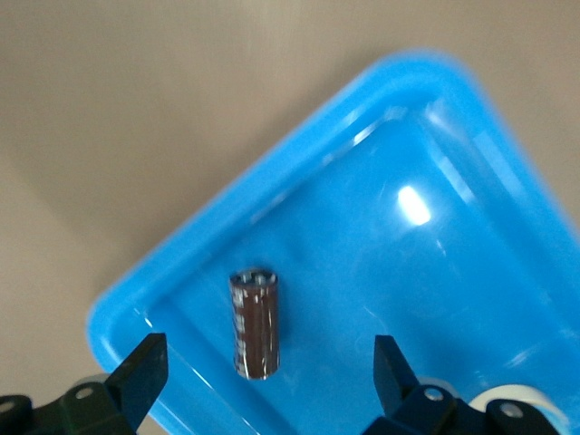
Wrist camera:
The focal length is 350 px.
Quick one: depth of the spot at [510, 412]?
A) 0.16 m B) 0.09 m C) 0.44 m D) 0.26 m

B) 0.09 m

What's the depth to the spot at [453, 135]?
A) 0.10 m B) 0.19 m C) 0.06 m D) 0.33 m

B) 0.19 m

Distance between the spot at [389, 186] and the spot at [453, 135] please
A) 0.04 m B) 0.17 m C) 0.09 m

A) 0.04 m

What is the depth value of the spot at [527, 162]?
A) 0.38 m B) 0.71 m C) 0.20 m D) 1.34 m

C) 0.20 m

